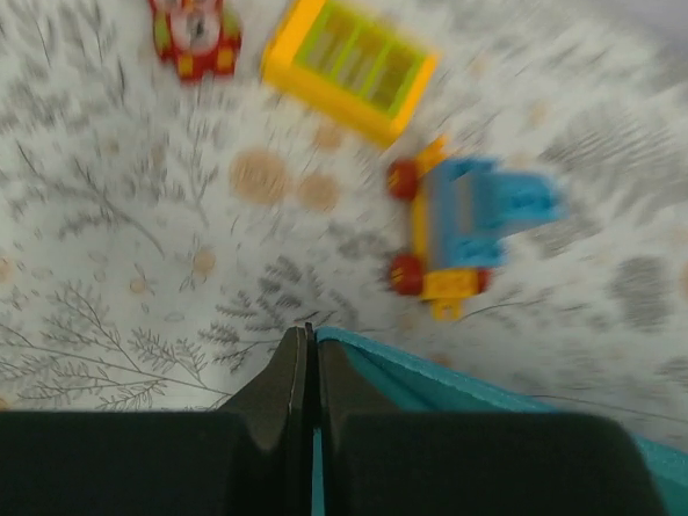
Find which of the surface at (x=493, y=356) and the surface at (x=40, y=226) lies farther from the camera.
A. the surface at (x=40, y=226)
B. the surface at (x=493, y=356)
B
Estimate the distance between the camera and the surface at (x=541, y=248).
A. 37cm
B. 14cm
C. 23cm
A
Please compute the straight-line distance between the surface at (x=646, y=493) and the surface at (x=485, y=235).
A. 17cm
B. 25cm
B
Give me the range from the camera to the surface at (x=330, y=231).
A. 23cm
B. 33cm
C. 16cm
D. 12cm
B
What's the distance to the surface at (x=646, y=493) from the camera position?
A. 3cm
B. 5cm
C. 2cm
A
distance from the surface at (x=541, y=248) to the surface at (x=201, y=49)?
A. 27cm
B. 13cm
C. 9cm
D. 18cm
A
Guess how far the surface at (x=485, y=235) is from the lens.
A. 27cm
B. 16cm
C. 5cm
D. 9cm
A
